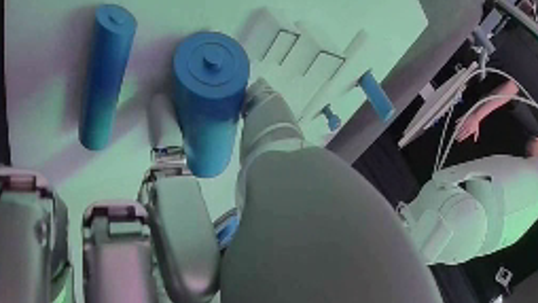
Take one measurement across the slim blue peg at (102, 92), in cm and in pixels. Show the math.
True span ≈ 4.9 cm
Opposite edges: (92, 149), (118, 8)
Span in the image = √((118 - 92)² + (149 - 8)²) = 143 px
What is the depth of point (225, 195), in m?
0.305
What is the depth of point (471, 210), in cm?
28.9
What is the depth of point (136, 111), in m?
0.133
